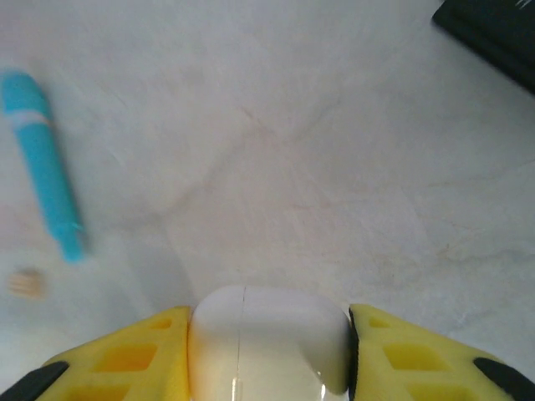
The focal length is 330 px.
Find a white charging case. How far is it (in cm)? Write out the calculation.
Pixel: (270, 344)
Edges: (188, 343), (350, 343)
Span in the image = 350 − 188 = 162 px
True span ≈ 3.6 cm
Distance from the camera = focal length × true span / span in the image = 330 × 3.6 / 162 = 7.3 cm
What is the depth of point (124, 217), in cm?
32.2
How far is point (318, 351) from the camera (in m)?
0.076
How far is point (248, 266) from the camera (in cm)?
24.3
